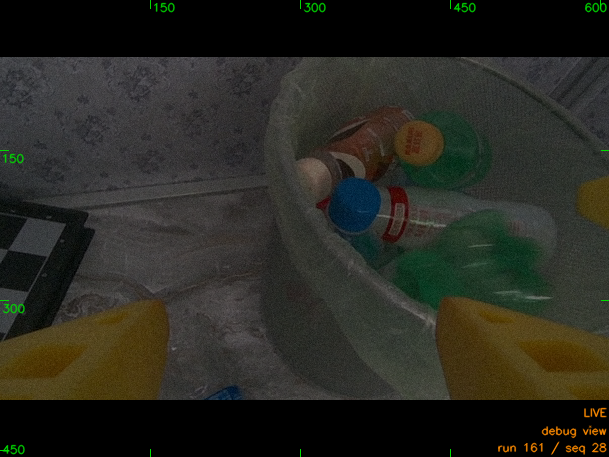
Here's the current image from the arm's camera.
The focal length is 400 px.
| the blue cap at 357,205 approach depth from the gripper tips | 137 mm. |
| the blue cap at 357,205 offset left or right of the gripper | 34 mm right. |
